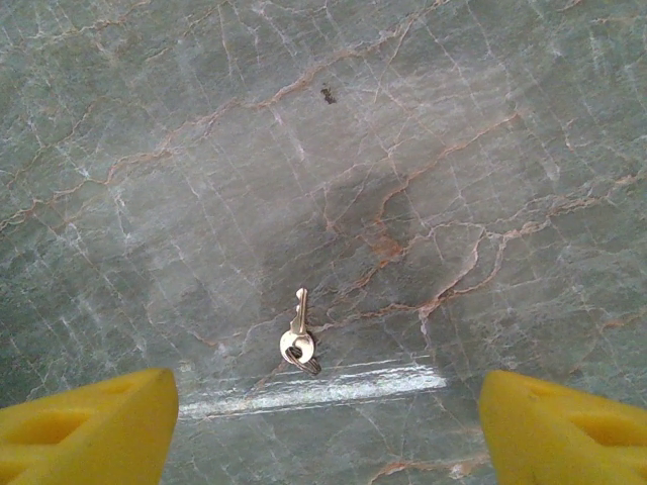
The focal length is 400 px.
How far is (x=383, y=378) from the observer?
155 mm

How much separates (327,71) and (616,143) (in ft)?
0.35

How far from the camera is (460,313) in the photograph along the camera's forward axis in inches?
5.87

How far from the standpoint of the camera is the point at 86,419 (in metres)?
0.07

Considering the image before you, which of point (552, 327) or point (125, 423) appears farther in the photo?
point (552, 327)

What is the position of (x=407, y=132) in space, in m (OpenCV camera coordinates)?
(0.030, -0.039, 0.145)

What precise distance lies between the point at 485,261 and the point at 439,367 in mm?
44

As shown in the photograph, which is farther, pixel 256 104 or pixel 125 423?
pixel 256 104

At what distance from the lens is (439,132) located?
0.14 metres

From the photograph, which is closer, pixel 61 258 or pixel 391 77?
pixel 391 77

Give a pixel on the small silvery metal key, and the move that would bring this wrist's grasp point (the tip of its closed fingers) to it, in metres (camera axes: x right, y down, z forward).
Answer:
(298, 338), offset (-0.012, 0.004, 0.063)

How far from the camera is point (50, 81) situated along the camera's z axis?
159mm

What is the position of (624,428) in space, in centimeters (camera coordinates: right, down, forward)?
(5.2, 3.3, 6.9)

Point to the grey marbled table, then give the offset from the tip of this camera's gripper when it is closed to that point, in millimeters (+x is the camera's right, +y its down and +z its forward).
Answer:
[455,153], offset (46, -67, 51)

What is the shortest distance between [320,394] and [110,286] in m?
0.10

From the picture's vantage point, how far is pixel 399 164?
0.480 feet

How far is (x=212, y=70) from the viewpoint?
151mm

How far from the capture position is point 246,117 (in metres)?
0.15

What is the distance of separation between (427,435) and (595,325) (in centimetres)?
7.6
